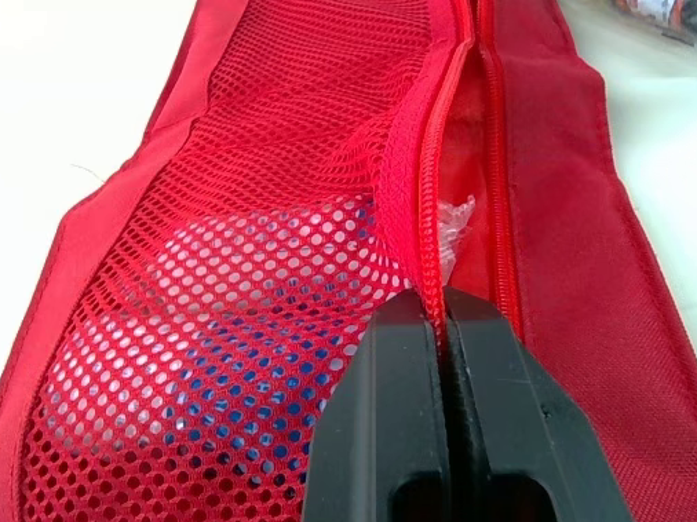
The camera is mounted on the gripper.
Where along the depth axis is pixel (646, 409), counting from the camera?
Its depth is about 102 millimetres.
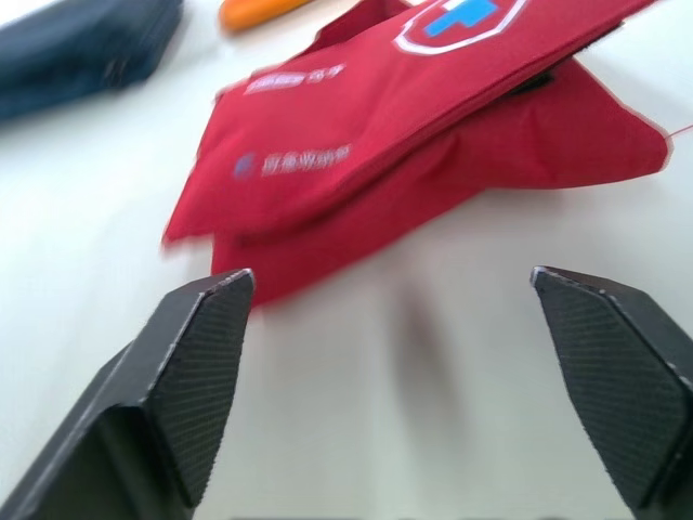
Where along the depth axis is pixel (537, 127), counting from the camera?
Its depth is about 146 millimetres.
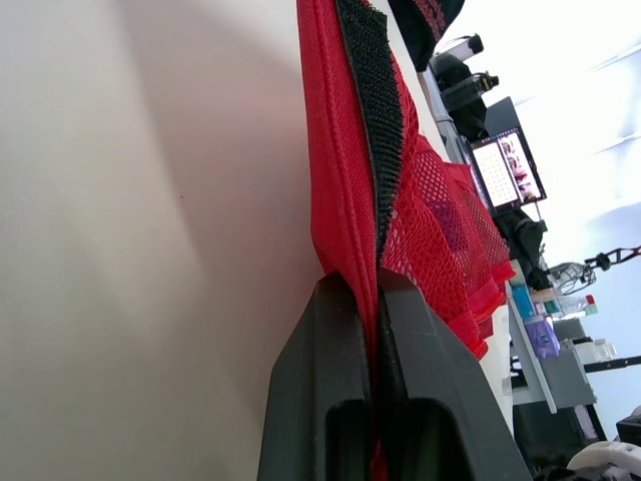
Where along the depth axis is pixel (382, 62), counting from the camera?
Its depth is about 99 millimetres.
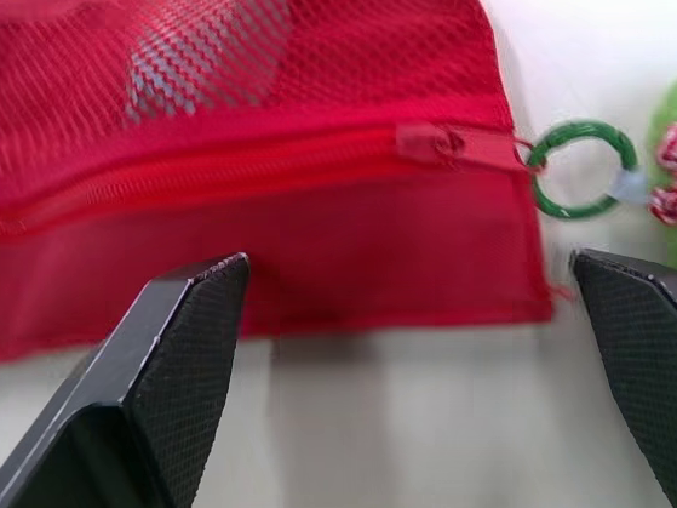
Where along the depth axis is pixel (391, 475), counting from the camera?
Its depth is about 93 millimetres.
